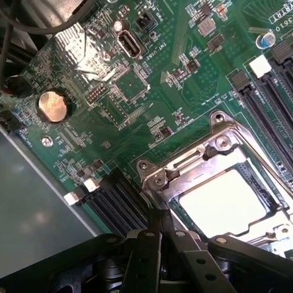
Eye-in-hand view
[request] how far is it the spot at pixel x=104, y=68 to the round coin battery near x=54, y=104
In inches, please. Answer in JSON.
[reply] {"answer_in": 1.5}
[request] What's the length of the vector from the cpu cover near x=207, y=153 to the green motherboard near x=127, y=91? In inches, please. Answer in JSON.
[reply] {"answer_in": 2.4}
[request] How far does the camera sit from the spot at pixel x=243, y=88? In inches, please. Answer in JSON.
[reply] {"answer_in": 4.6}
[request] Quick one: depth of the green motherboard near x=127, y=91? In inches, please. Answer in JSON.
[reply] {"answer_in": 5.6}
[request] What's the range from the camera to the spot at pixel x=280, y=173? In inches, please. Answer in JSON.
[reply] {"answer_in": 5.6}
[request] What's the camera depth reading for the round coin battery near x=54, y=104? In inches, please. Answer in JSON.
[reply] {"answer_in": 5.9}
